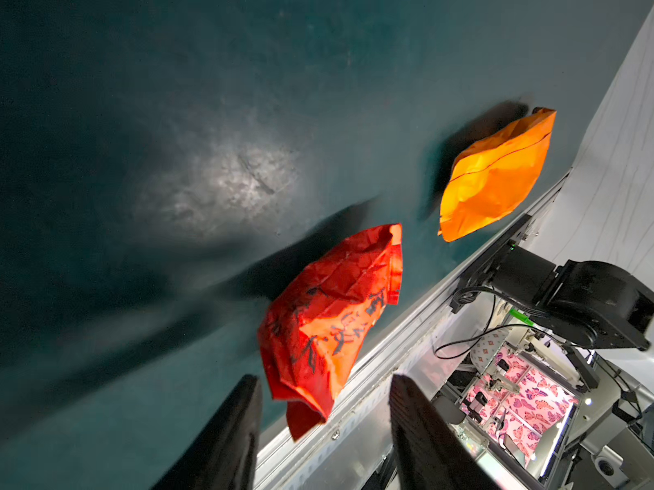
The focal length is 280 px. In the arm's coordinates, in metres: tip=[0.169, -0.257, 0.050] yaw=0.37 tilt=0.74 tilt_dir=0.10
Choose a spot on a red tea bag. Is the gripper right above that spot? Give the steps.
Red tea bag: pixel (330, 322)
Going straight down, the gripper lands at: (320, 384)
Offset right in the picture ≈ 0.012 m
Offset up in the picture ≈ 0.014 m
Picture right, in the arm's axes = (cos(yaw), sin(yaw)) = (cos(0.37), sin(0.37)) = (0.932, 0.362)
Picture up, in the arm's axes = (-sin(yaw), cos(yaw)) = (-0.362, 0.932)
Move = offset right × picture right + offset up × picture up = 0.012 × (0.932, 0.362) + 0.014 × (-0.362, 0.932) = (0.006, 0.017) m
Target = tip + move = (0.169, -0.257) + (0.006, 0.017) = (0.175, -0.240) m
Distance to move = √(0.006² + 0.017²) = 0.018 m
Lined up (within 0.02 m)? 0.018 < 0.02, so yes
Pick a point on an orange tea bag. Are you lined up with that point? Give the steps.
Orange tea bag: pixel (496, 174)
Going straight down, the gripper lands at: (320, 384)
Offset right in the picture ≈ 0.164 m
Offset up in the picture ≈ 0.020 m
Picture right, in the arm's axes = (cos(yaw), sin(yaw)) = (cos(0.37), sin(0.37)) = (0.932, 0.362)
Picture up, in the arm's axes = (-sin(yaw), cos(yaw)) = (-0.362, 0.932)
Move = offset right × picture right + offset up × picture up = 0.164 × (0.932, 0.362) + 0.020 × (-0.362, 0.932) = (0.146, 0.078) m
Target = tip + move = (0.169, -0.257) + (0.146, 0.078) = (0.315, -0.179) m
Distance to move = √(0.146² + 0.078²) = 0.166 m
Lined up (within 0.02 m)? 0.166 ≥ 0.02, so no
